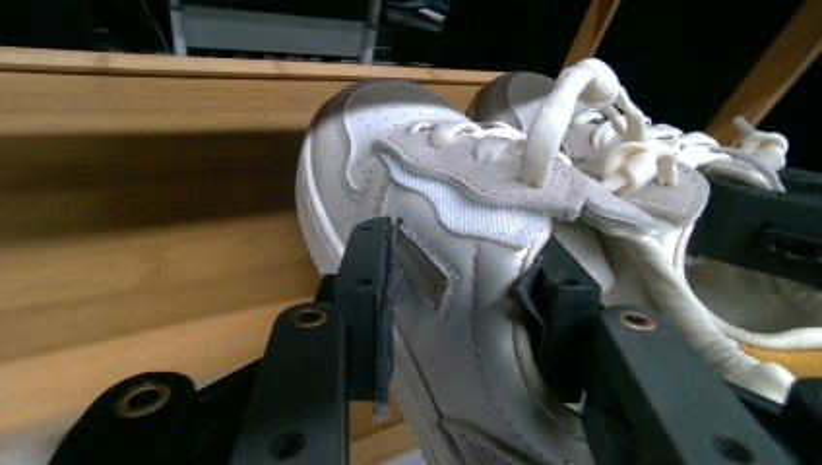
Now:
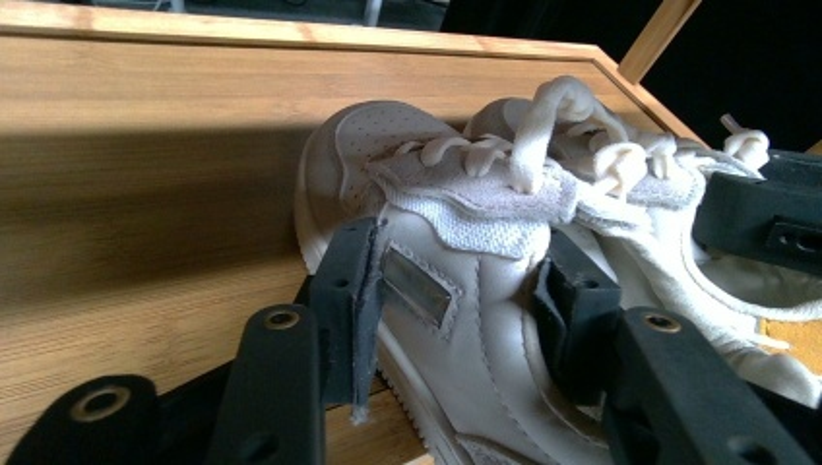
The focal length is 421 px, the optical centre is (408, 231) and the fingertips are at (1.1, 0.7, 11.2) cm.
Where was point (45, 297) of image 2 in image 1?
[64, 233]
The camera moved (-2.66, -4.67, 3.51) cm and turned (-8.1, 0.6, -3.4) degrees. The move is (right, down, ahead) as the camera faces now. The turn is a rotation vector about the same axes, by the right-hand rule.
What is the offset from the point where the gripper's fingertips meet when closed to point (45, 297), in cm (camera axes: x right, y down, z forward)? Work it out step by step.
Match in image 1: (64, 233)
Lens distortion: small
Without the rotation = (64, 233) rotated by (8.1, -0.6, 3.4) degrees = (54, 152)
Shift in y = 152 − 297 = -145 px
Pixels from centre = 152 − 231 = -79 px
Depth = (focal length × move down − pixels from centre × move ahead) / shift = (421 × (-4.67) − (-79) × 3.51) / (-145) = (-1966.07 − (-277.29)) / (-145) = -1688.78 / (-145) = 11.6 cm
Right of the camera = (x − centre x) × depth / focal length = (45 − 408) × 11.6 / 421 = -10.0 cm
Down from the camera = (y − centre y) × depth / focal length = (297 − 231) × 11.6 / 421 = 1.8 cm
Offset = (right, down, depth) − fingertips = (-10.0, 1.8, 11.6) − (1.1, 0.7, 11.2) = (-11.1, 1.1, 0.4) cm
Would closing now pinch that exact spot? no
